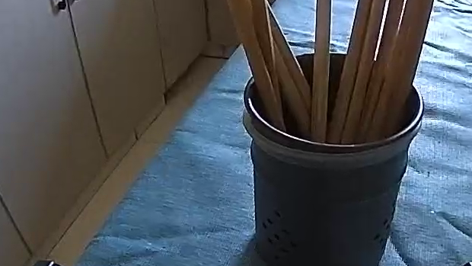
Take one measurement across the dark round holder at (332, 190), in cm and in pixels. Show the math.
Real size ~ 6.8 cm
Opposite edges: (253, 182), (399, 189)
Size in pixels = sqrt((399 - 253)**2 + (189 - 182)**2) = 146 px
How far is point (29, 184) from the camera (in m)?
1.029
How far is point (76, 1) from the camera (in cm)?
107.3
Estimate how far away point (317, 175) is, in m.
0.191
